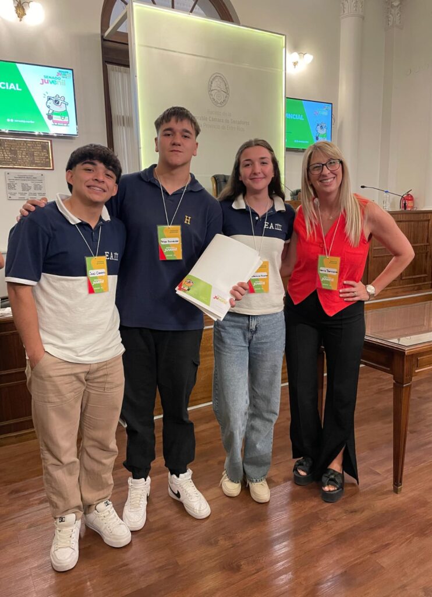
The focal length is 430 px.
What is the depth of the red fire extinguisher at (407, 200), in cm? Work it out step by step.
Edge pixels: (409, 190), (409, 210)
Actual span: about 30.1 cm
Span in pixels = 210 - 190 = 20 px
Distance from the camera = focal length * actual span / span in pixels = 430 * 30.1 / 20 = 647.1 cm
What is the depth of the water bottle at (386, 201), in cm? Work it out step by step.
Edge pixels: (387, 190), (386, 210)
Actual span: about 28.7 cm
Span in pixels = sqrt((387 - 386)^2 + (210 - 190)^2) = 20 px
Distance from the camera = focal length * actual span / span in pixels = 430 * 28.7 / 20 = 617.0 cm
